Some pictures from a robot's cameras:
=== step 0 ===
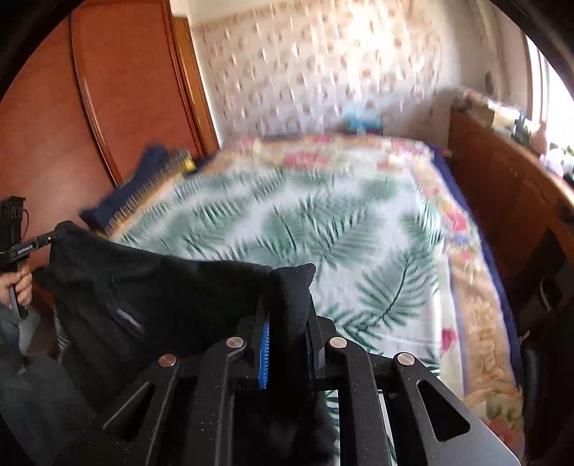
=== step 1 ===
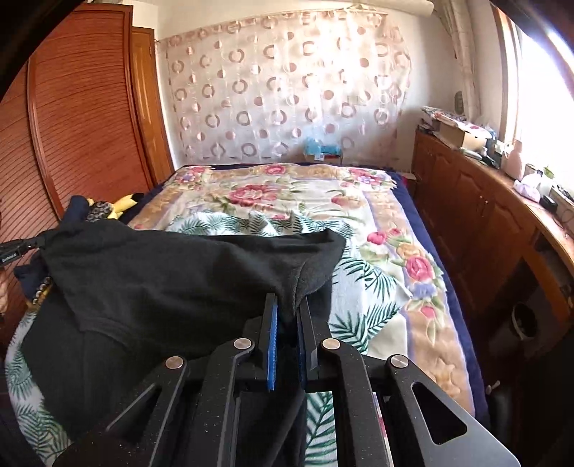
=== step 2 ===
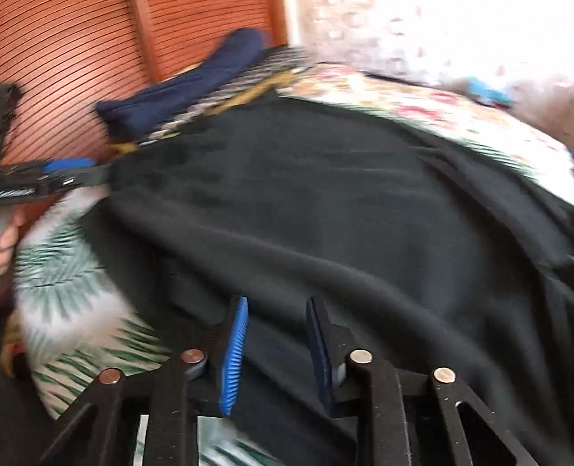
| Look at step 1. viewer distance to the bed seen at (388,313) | 0.36 metres. |
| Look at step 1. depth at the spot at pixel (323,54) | 1.28 metres. |
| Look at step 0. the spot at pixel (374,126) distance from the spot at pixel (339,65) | 0.61 metres. |
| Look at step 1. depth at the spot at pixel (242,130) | 1.80 metres. |
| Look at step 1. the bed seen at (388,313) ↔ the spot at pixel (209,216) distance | 0.67 metres. |
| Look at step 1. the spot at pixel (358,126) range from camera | 1.61 metres. |
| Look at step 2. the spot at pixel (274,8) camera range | 0.97 metres. |
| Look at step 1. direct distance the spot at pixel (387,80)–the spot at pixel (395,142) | 0.55 metres. |
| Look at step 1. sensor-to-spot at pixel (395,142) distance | 1.62 metres. |
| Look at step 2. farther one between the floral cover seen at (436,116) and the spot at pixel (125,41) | The floral cover seen at (436,116). |
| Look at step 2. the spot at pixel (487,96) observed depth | 1.26 metres. |
